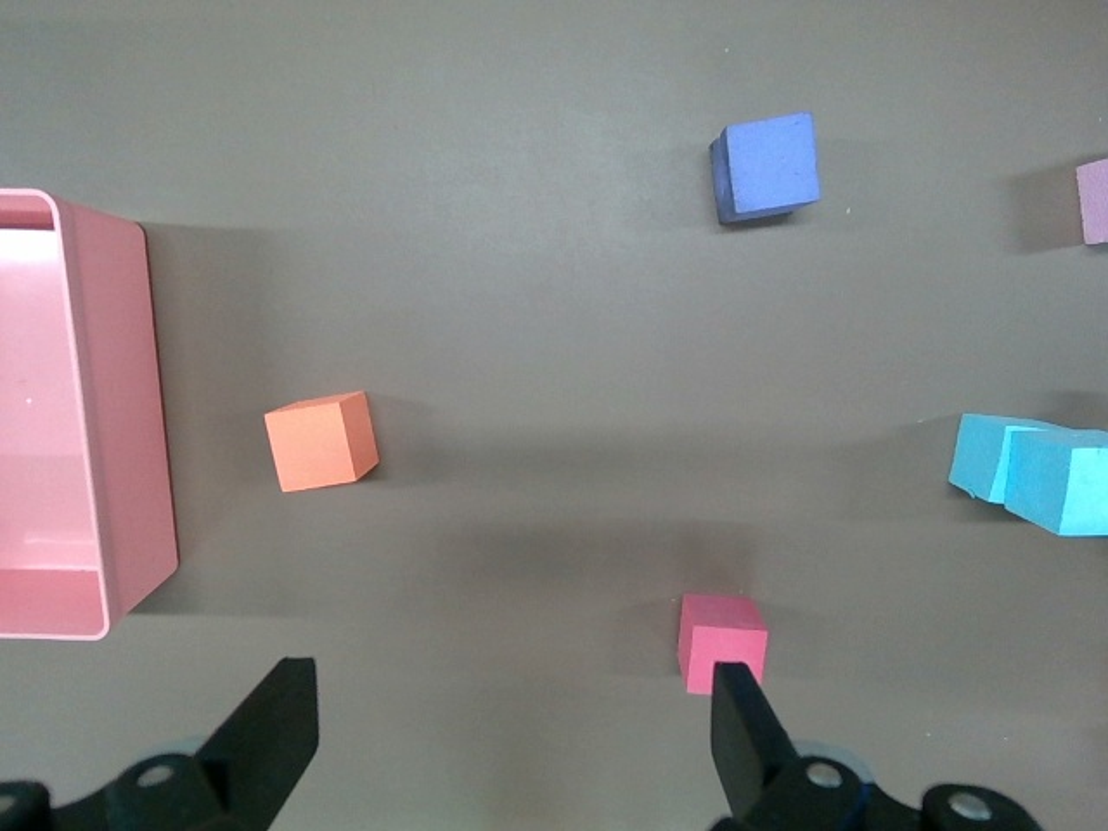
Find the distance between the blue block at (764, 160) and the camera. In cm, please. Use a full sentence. From the viewpoint of this photo, the blue block at (764, 160) is 45.7 cm away.
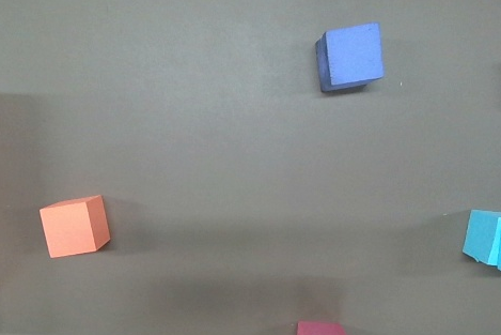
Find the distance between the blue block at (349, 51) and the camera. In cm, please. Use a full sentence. From the viewpoint of this photo, the blue block at (349, 51) is 45.5 cm away.
